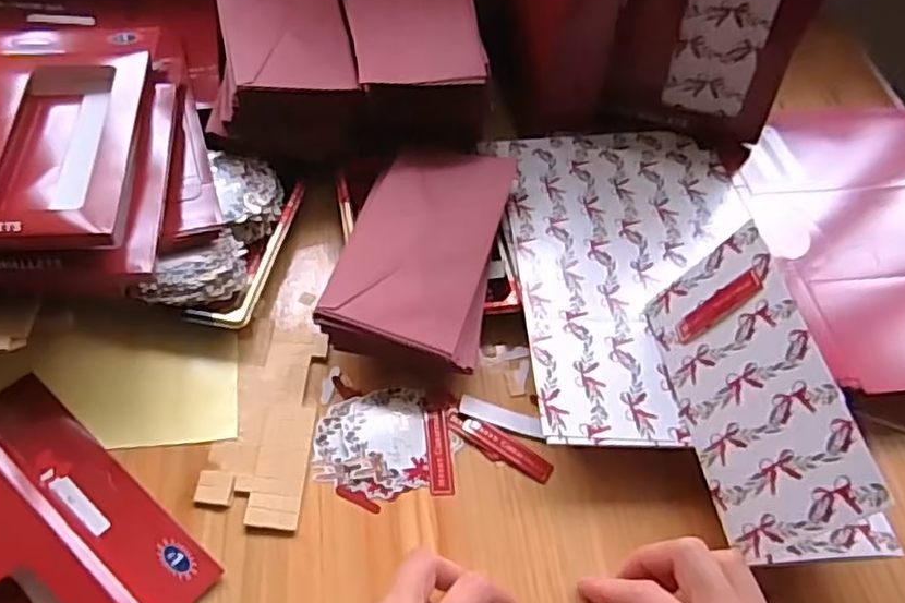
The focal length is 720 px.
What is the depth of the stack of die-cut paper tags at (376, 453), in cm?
44.3
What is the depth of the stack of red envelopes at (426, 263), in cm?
50.3
